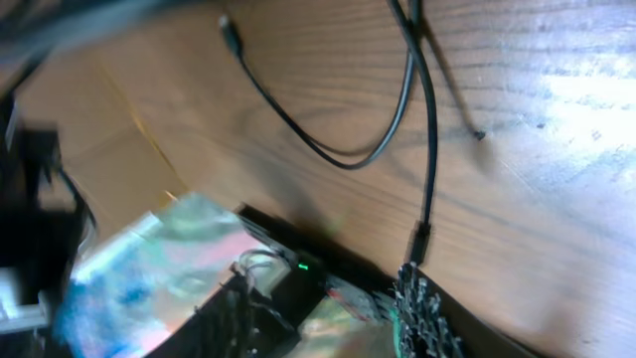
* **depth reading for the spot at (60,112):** 65.8 centimeters.
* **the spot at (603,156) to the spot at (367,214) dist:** 18.2 centimeters.
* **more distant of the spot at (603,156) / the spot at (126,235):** The spot at (126,235).
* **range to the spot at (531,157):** 15.4 centimeters.
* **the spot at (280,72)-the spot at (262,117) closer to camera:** The spot at (280,72).
